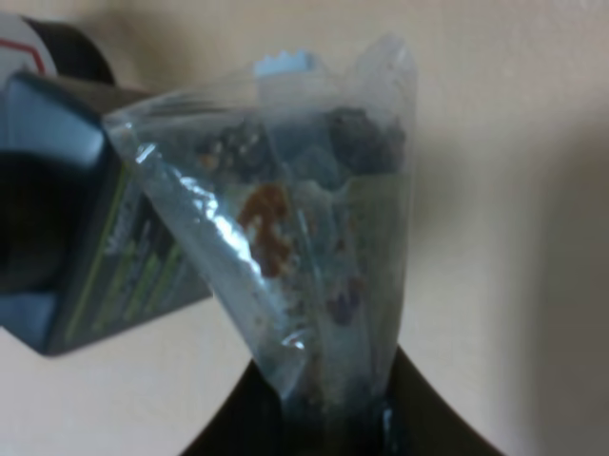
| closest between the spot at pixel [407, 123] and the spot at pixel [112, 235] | spot at pixel [112, 235] |
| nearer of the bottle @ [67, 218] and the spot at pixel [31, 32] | bottle @ [67, 218] |
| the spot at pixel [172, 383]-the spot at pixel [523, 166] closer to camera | spot at pixel [523, 166] |
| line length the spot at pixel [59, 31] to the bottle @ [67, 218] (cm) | 11.3 |
